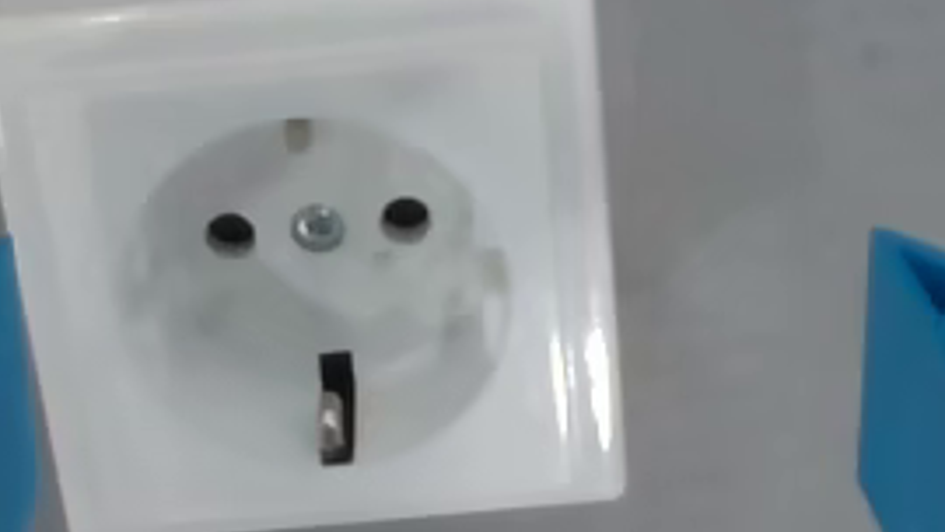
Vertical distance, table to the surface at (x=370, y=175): 35 mm
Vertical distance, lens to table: 240 mm
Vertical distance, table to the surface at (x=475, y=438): 50 mm
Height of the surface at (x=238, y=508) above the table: 47 mm
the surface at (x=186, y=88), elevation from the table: 48 mm
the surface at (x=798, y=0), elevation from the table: 0 mm
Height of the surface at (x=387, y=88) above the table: 49 mm
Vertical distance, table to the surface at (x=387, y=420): 44 mm
